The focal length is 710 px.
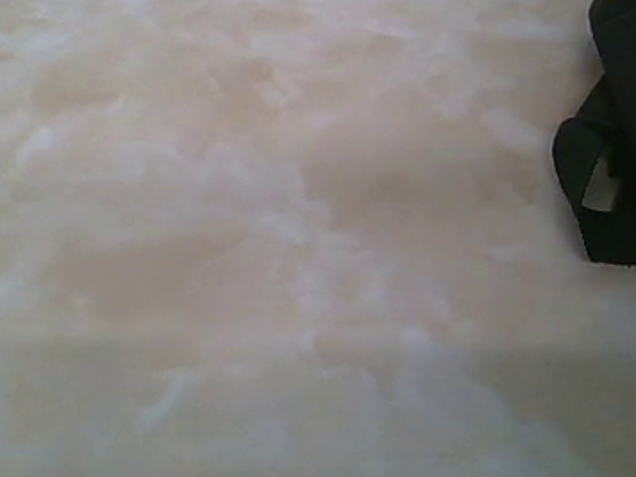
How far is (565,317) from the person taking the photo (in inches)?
7.27

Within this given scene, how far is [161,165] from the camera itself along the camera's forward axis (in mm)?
223

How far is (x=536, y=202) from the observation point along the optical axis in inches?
8.23

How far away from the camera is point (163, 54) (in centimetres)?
25.9

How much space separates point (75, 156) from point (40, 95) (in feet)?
0.121

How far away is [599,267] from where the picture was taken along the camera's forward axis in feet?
0.637

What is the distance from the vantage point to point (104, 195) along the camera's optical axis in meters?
0.216

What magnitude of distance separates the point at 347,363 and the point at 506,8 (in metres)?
0.164

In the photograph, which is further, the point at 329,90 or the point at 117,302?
the point at 329,90

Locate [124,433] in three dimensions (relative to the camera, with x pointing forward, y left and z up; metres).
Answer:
(0.169, 0.047, -0.047)

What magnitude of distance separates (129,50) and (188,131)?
0.053m

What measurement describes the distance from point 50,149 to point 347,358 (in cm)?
12.4

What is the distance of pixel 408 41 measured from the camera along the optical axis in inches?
10.17

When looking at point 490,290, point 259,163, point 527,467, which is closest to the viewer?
point 527,467

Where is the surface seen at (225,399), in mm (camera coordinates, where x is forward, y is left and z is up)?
(173, 23, -39)

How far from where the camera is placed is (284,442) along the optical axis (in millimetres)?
166

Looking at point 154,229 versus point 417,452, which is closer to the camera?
point 417,452

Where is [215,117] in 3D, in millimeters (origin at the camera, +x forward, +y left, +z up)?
(236, 35, 41)

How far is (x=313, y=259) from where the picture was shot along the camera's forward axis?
198mm

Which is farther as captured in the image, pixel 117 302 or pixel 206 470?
pixel 117 302

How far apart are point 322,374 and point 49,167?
115 mm

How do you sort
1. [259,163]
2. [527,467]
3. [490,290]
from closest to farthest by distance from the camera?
[527,467] < [490,290] < [259,163]

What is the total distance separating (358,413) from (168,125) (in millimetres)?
119
